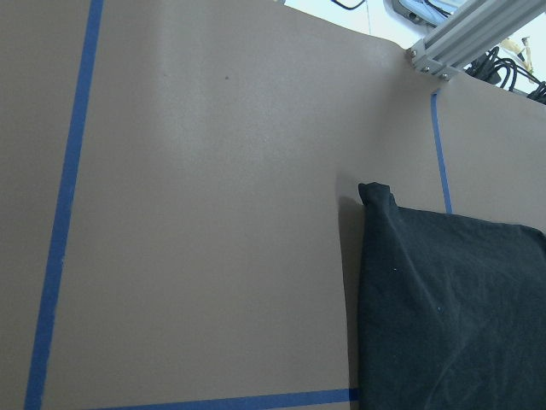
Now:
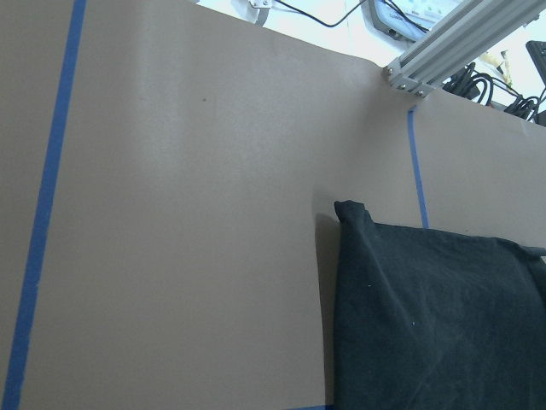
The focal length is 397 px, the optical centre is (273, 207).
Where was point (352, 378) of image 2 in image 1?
[377, 362]
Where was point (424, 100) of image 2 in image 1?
[448, 83]
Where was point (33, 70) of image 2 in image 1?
[56, 44]
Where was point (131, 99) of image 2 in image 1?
[154, 75]
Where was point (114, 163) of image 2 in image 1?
[137, 140]
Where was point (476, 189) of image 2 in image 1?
[500, 175]
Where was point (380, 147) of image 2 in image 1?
[403, 130]
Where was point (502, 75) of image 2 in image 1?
[523, 62]
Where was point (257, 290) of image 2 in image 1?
[280, 272]
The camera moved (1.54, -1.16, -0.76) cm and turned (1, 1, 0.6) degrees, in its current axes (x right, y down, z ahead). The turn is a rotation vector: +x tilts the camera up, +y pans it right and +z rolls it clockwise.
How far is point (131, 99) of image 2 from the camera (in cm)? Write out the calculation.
Match in image 1: (154, 75)
Lens distortion: small
With the camera's turn undone = (154, 75) rotated by (-1, -1, -0.6) degrees = (146, 83)
Disparity in y = 83 - 99 = -16 px
Pixels from centre = 83 - 207 = -124 px
Depth = (focal length * move down - pixels from centre * move ahead) / disparity = (397 * (-1.16) - (-124) * (-0.76)) / (-16) = (-460.52 - 94.24) / (-16) = -554.76 / (-16) = 34.7 cm
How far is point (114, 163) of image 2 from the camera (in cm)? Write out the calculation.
Match in image 1: (137, 140)
Lens distortion: small
With the camera's turn undone = (137, 140) rotated by (-1, -1, -0.6) degrees = (129, 148)
Disparity in x = 129 - 114 = 15 px
Pixels from centre = 129 - 273 = -144 px
Depth = (focal length * move right - pixels from centre * move ahead) / disparity = (397 * 1.54 - (-144) * (-0.76)) / 15 = (611.38 - 109.44) / 15 = 501.94 / 15 = 33.5 cm
